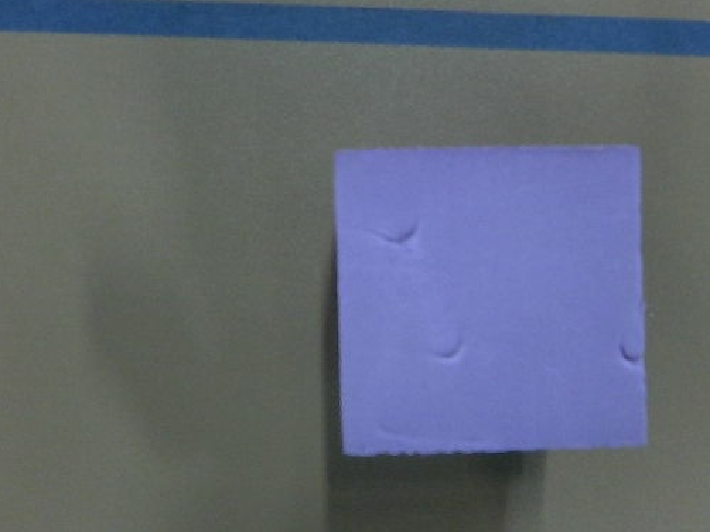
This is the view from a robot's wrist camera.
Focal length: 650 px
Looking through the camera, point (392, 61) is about 184 millimeters away.
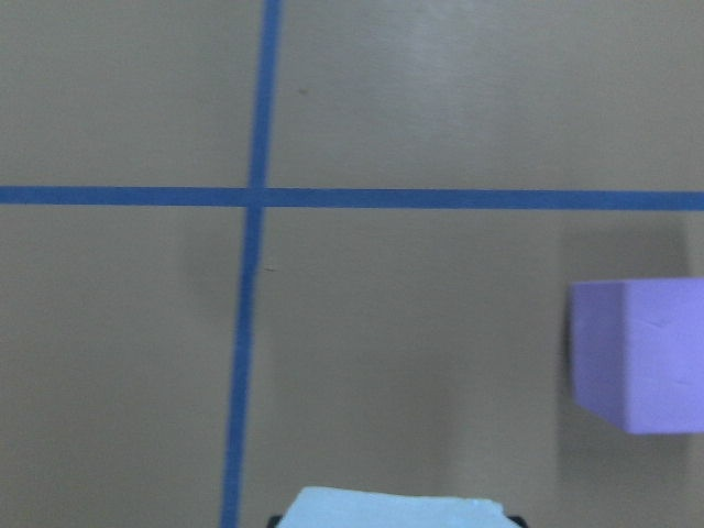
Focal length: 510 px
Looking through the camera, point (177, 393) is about 260 millimeters away.
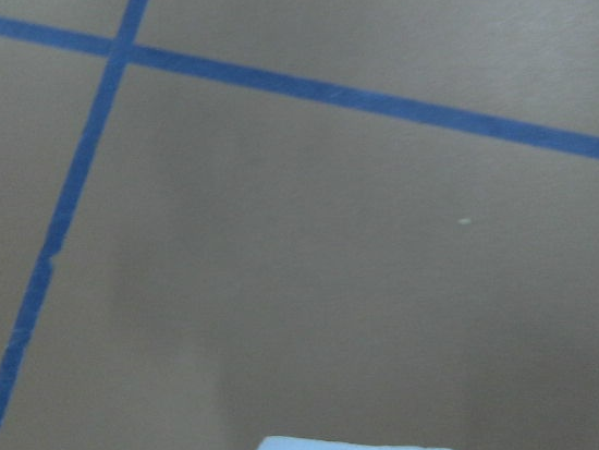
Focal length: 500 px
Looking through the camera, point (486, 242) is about 233 millimeters away.
